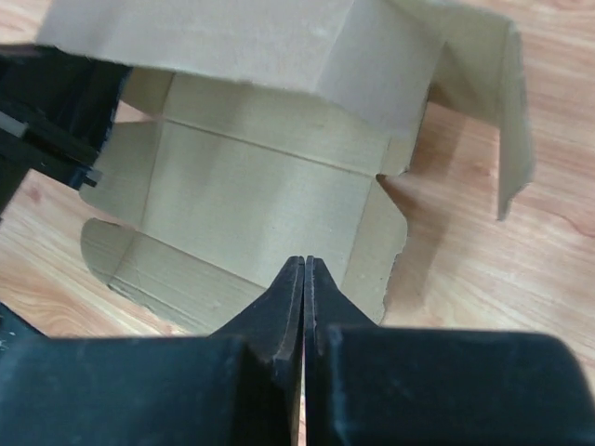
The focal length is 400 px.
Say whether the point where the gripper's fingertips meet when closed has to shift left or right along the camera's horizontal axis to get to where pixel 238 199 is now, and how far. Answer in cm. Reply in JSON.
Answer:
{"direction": "left", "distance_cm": 3.6}

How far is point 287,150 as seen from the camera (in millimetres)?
252

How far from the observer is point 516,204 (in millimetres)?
212

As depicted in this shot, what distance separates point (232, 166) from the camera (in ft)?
0.91

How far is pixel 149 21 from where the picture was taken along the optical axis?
18.1 centimetres

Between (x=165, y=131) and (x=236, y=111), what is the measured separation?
0.07m

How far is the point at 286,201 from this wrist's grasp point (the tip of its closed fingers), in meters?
0.11

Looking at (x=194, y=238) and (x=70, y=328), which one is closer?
(x=194, y=238)

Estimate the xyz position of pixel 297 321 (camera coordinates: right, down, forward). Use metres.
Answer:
(0.000, 0.021, 0.087)

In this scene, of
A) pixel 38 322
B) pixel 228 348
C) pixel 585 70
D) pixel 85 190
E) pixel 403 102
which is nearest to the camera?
pixel 228 348

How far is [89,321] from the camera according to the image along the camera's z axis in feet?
1.12

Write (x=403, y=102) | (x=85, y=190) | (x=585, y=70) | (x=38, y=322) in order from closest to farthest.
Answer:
1. (x=403, y=102)
2. (x=585, y=70)
3. (x=85, y=190)
4. (x=38, y=322)

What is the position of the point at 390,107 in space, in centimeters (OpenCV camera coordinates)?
(3.3, -4.1, 14.0)

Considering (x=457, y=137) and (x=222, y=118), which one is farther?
(x=222, y=118)

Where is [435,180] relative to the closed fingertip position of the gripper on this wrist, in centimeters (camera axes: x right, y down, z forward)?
(8.3, -4.2, 7.9)

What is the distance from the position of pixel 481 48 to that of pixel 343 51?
0.06 metres

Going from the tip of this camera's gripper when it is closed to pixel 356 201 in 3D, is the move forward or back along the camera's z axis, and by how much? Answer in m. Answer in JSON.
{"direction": "forward", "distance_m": 0.090}

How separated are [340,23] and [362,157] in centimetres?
10.4

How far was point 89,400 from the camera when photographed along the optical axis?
0.104 ft

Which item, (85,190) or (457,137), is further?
(85,190)

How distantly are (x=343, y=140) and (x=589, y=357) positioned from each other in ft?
0.57

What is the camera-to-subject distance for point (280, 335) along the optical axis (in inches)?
3.03

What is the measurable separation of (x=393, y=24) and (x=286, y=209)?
135mm

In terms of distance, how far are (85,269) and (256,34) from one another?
274mm

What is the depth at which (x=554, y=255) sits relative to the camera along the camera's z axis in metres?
0.21

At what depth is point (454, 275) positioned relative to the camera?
22.6 centimetres

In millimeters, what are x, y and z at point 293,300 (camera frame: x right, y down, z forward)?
(-1, 19, 99)
